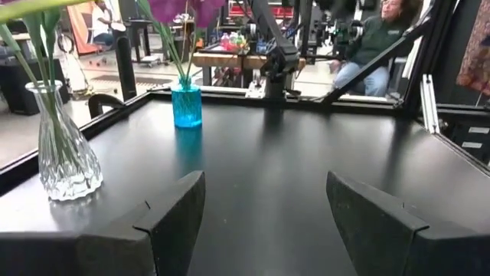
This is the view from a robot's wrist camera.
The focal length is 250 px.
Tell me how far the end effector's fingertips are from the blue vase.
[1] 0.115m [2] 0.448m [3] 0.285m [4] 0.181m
2
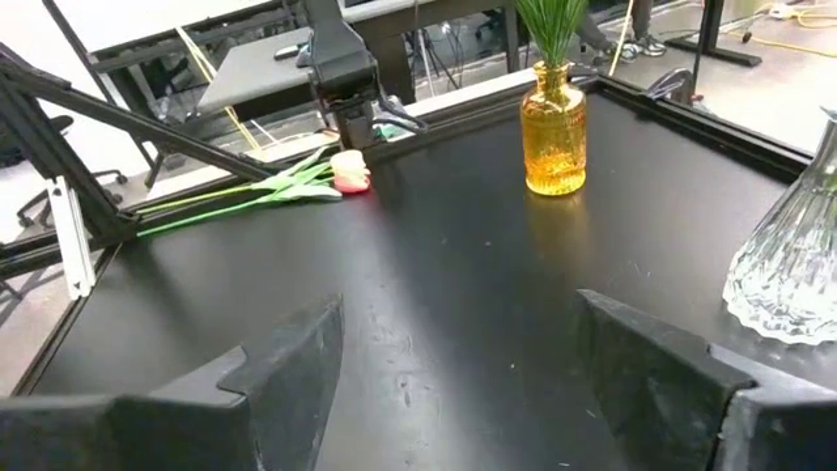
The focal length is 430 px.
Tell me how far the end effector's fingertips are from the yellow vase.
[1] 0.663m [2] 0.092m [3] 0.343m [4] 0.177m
3
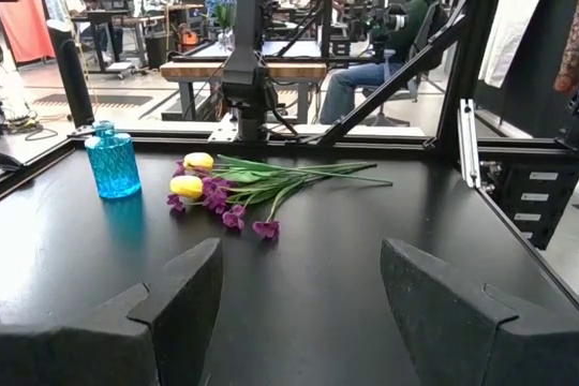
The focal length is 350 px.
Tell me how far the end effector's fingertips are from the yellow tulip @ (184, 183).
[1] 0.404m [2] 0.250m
1
